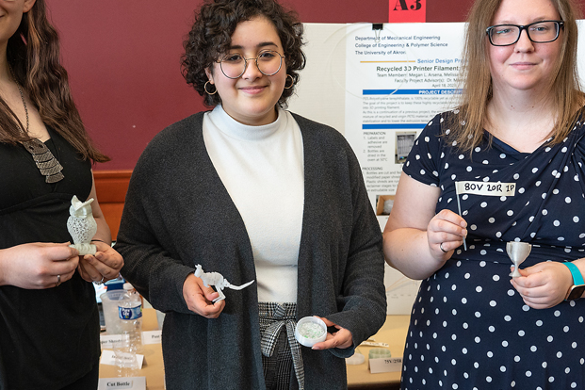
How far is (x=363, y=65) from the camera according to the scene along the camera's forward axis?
8.26ft

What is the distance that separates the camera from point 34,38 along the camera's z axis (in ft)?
4.49

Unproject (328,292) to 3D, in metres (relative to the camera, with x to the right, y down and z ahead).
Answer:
(0.08, 0.21, 1.46)

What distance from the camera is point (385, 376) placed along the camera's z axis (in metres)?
1.98

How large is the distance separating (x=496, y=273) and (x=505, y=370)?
208mm

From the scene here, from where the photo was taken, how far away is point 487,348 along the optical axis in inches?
56.6

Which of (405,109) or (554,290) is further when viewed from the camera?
(405,109)

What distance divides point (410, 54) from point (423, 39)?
0.07m

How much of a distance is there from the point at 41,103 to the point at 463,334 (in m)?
1.00

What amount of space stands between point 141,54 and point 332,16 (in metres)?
1.01

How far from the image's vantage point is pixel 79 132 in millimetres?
1405

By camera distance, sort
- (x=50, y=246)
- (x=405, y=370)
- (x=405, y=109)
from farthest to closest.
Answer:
1. (x=405, y=109)
2. (x=405, y=370)
3. (x=50, y=246)

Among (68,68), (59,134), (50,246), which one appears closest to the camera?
(50,246)

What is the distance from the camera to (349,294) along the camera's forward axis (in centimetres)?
155

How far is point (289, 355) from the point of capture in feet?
4.90

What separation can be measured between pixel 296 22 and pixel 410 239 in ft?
1.82

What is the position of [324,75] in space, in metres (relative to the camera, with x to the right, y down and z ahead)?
(0.12, -0.43, 2.52)

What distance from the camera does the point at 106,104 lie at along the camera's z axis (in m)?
3.59

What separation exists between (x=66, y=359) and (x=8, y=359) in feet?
0.37

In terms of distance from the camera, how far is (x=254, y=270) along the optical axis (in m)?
1.44

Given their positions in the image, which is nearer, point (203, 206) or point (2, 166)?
point (2, 166)

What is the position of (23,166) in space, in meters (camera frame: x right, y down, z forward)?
(-0.49, -0.05, 1.23)

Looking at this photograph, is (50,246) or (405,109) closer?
(50,246)
